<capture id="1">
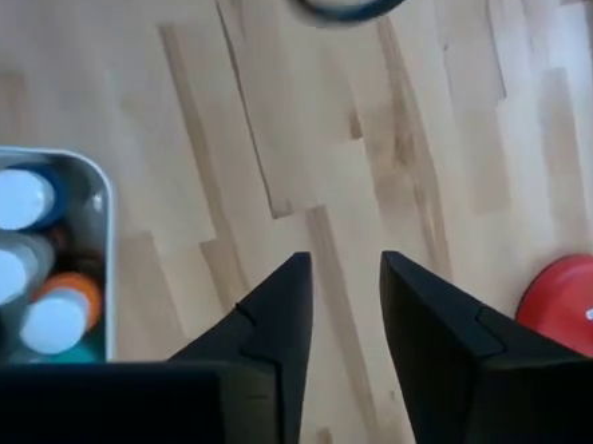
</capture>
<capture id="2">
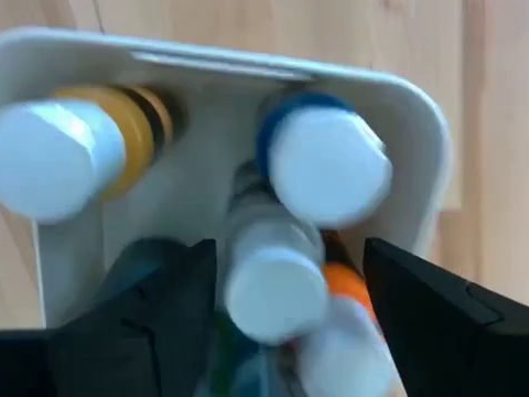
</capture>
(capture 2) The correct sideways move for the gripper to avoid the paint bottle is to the right.
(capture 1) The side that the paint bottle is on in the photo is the left.
